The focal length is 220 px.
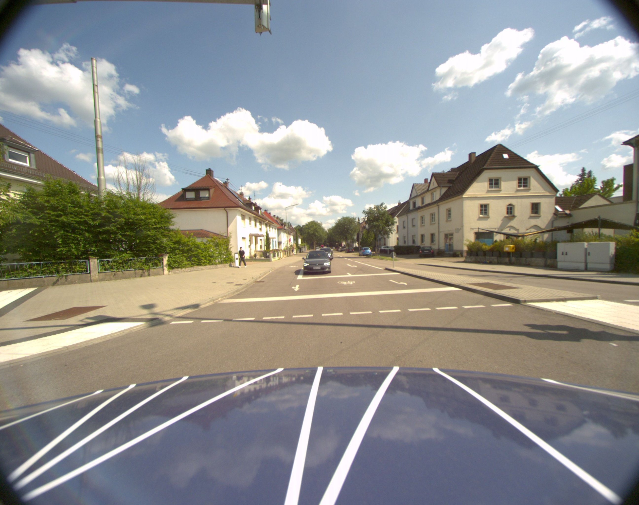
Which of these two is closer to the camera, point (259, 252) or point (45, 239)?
point (45, 239)

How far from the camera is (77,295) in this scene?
28.6ft

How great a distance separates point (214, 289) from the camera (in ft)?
32.1

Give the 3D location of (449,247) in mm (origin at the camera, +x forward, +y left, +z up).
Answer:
(28859, -16584, 981)

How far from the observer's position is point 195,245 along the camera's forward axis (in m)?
15.5

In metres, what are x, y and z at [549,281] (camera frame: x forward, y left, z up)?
(10.09, -10.28, -1.17)

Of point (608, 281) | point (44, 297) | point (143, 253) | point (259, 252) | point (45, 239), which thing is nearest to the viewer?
point (44, 297)

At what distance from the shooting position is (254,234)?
30.3m

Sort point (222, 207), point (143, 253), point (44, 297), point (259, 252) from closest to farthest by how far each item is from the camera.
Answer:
point (44, 297) → point (143, 253) → point (222, 207) → point (259, 252)

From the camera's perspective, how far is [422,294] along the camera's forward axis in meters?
7.60

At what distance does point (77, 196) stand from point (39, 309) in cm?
681

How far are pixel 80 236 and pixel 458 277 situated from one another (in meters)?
18.2

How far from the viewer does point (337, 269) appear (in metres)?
17.4

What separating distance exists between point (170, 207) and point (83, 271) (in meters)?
16.1

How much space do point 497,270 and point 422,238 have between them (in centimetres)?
2377

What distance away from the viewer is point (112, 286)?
10715mm

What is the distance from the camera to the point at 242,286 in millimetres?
10296

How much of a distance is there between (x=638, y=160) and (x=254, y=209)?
4264cm

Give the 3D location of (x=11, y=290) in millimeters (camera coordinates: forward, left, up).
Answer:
(9285, 12805, -1473)

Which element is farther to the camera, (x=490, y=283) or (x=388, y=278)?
(x=388, y=278)

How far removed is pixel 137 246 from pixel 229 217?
13.4m

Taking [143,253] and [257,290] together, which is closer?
[257,290]

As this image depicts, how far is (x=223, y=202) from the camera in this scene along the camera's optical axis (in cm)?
2570
